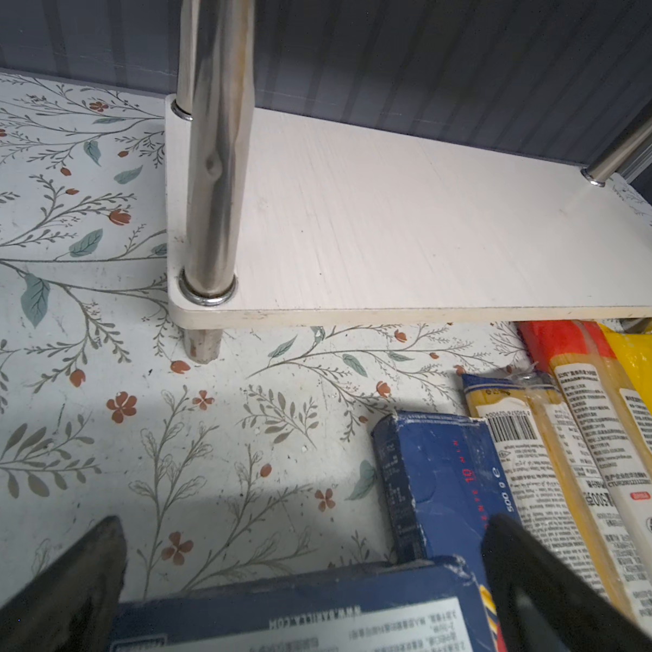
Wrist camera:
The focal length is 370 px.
Tell me whether the jaws would still fall short of the wide Barilla box at (446, 487) once pushed 1.8 inches along their axis. Answer in JSON.
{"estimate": true}
Left or right: which way must the jaws travel to line up with the wide Barilla box at (446, 487)? Answer in JSON.
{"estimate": "right"}
